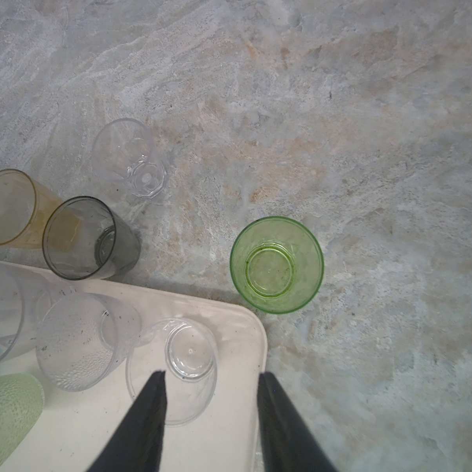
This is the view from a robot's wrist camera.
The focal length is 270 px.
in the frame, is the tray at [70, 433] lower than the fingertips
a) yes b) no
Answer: a
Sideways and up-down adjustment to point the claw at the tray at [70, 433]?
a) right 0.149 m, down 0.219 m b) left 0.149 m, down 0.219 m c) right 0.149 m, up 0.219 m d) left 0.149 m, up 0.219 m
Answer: b
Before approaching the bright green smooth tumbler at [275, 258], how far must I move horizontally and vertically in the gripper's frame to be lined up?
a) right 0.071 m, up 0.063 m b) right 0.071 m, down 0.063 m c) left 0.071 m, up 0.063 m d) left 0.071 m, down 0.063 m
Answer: b
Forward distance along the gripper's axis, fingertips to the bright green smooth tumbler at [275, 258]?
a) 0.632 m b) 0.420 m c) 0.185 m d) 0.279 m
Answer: c
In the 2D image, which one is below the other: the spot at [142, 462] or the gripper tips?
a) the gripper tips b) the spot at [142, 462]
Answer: b
